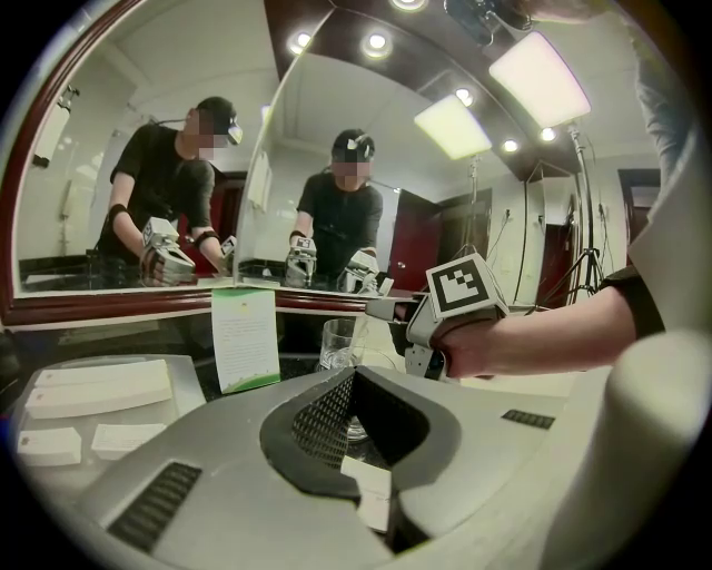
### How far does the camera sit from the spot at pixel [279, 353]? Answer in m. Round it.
0.3

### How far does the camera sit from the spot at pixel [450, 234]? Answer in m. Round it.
2.0

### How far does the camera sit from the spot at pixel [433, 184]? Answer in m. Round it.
1.9

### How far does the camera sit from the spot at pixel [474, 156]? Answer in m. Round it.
0.8

